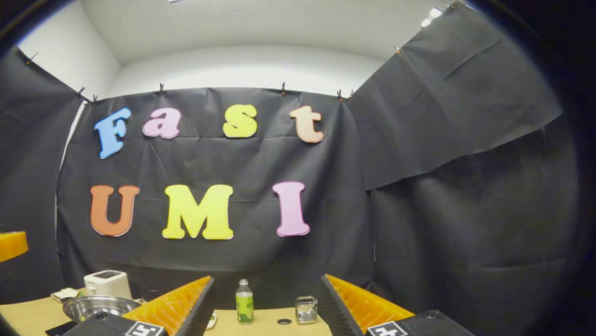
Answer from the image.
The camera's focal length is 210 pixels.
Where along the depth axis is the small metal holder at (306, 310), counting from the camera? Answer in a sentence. The small metal holder at (306, 310) appears at a camera distance of 581mm.
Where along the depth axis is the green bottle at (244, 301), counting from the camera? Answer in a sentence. The green bottle at (244, 301) appears at a camera distance of 567mm.
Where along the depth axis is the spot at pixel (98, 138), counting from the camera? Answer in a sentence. The spot at pixel (98, 138) appears at a camera distance of 808mm.
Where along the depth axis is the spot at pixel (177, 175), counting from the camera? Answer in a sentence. The spot at pixel (177, 175) appears at a camera distance of 993mm.
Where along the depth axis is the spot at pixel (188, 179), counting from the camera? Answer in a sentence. The spot at pixel (188, 179) appears at a camera distance of 1006mm.
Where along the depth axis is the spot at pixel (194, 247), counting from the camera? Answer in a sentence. The spot at pixel (194, 247) appears at a camera distance of 855mm.
